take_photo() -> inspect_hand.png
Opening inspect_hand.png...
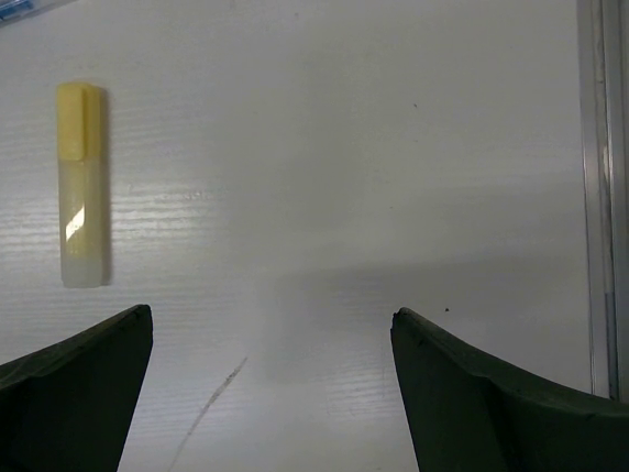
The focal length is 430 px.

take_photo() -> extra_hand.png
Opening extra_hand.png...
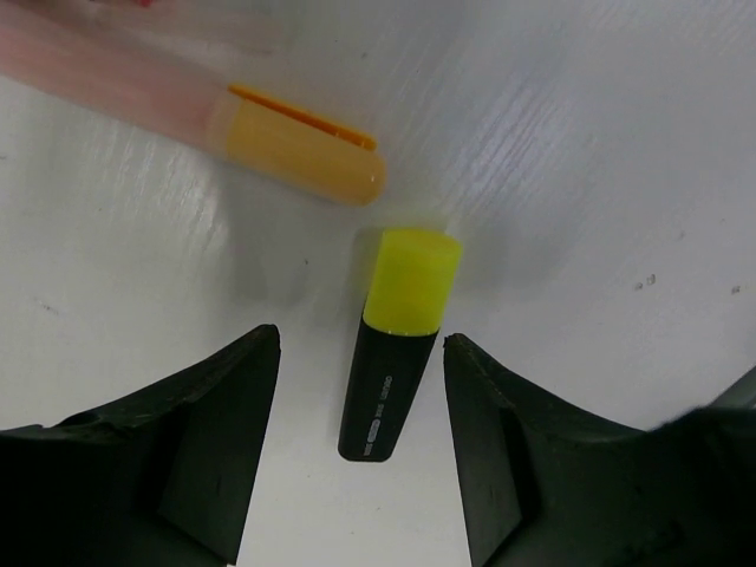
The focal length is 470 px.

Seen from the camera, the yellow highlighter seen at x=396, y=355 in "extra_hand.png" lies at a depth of 16 cm.
